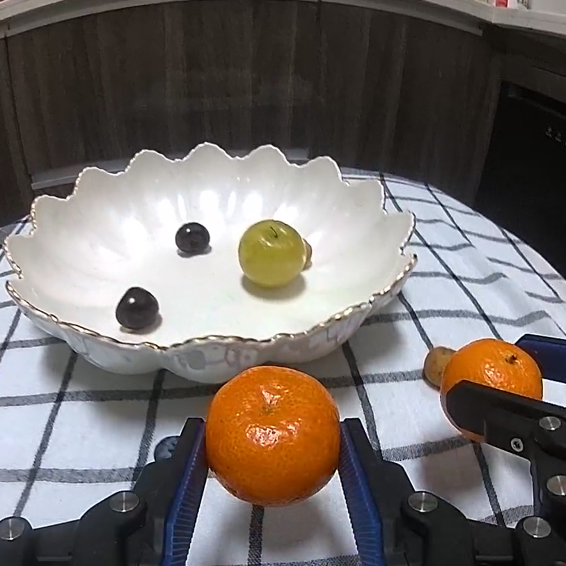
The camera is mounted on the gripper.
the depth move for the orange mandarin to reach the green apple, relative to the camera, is farther
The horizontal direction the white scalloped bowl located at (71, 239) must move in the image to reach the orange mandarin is right.
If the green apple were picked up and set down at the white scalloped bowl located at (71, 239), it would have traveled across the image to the left.
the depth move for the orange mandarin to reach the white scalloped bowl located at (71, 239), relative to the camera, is farther
